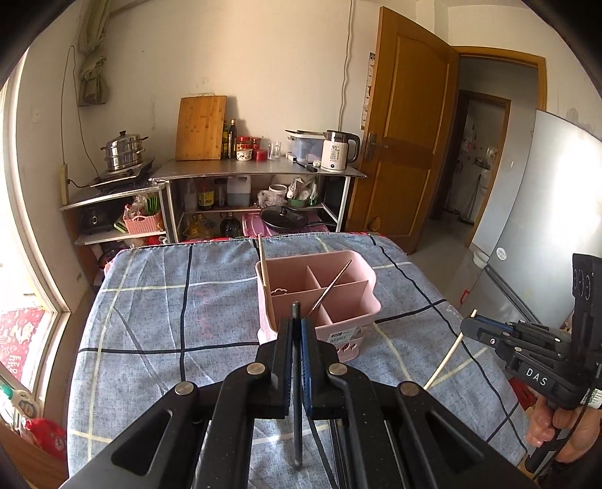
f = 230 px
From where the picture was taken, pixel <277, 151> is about 55.2 in away.
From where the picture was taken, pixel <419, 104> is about 45.0 in away.
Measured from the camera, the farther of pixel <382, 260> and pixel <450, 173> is pixel <450, 173>.
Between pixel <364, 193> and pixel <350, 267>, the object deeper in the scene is pixel <364, 193>.
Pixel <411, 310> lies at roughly 17.2 in from the camera.
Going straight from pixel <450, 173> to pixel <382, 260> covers 119.9 in.
